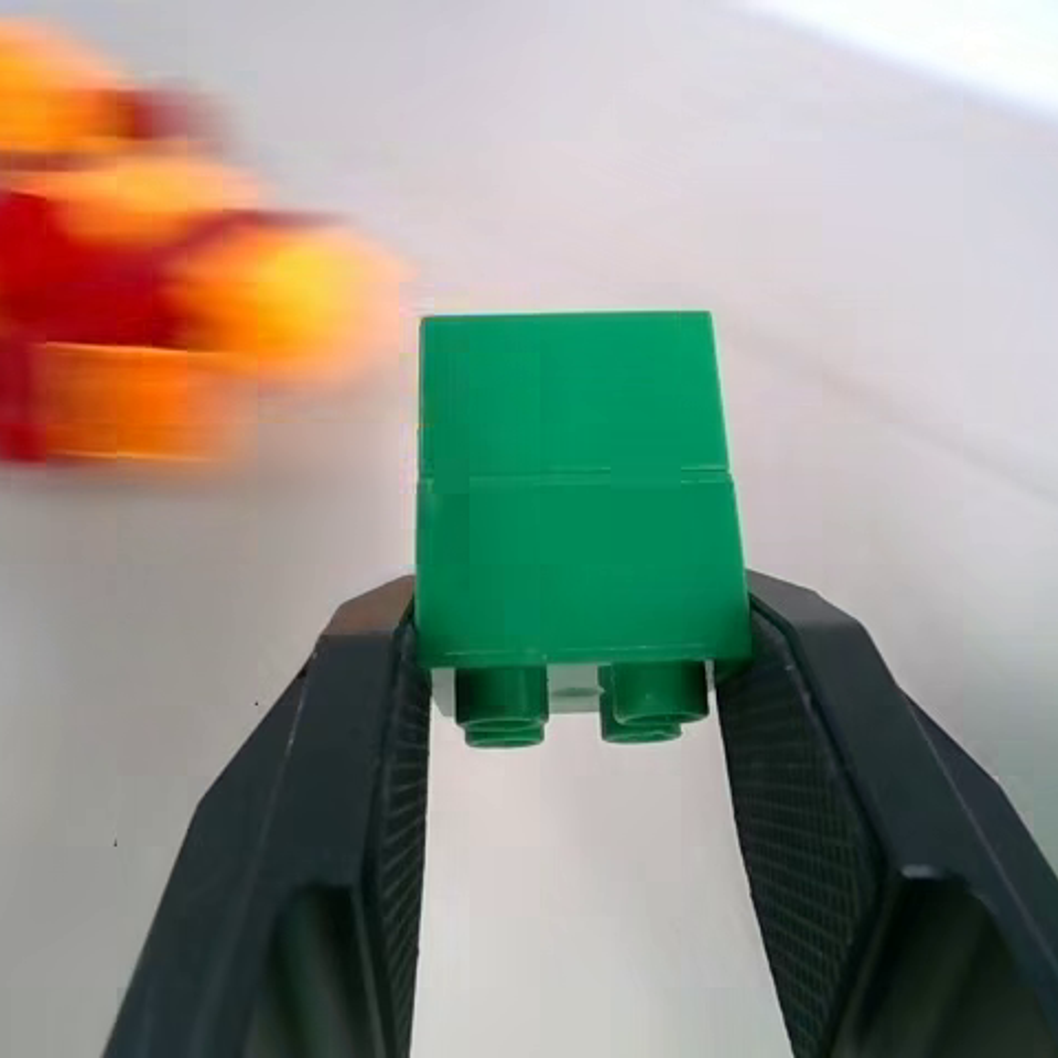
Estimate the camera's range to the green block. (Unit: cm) 8.7 centimeters
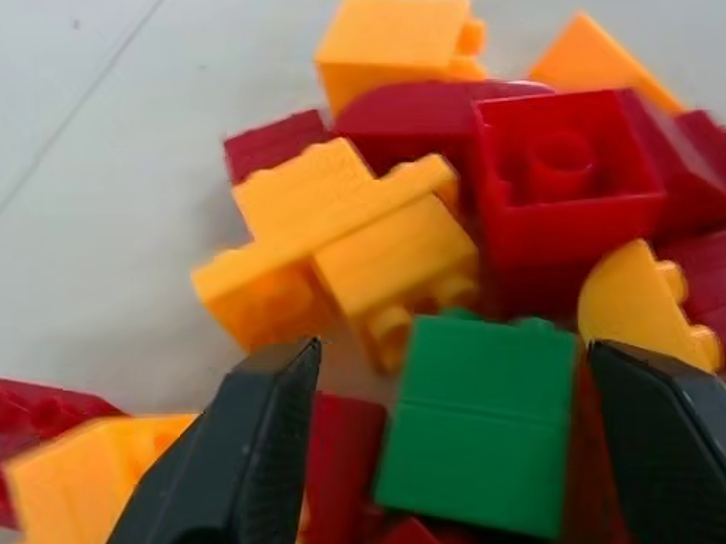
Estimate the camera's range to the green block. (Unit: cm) 10.4 centimeters
